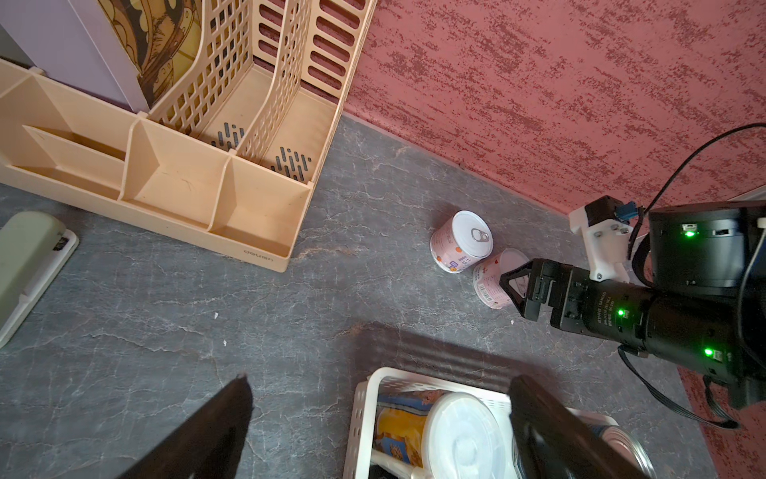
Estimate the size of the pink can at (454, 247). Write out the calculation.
Physical size ≈ 9.7 cm
Opposite edges: (436, 261), (486, 224)
Size in pixels = √((486 − 436)² + (261 − 224)²) = 62 px
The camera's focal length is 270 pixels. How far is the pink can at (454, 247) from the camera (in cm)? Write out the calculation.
Distance = focal length × physical size / size in pixels = 270 × 9.7 / 62 = 42.2 cm
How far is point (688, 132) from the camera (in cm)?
48.3
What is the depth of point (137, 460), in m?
0.223
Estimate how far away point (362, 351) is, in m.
0.331
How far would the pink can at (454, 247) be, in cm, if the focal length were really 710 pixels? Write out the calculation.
Distance = focal length × physical size / size in pixels = 710 × 9.7 / 62 = 111.1 cm
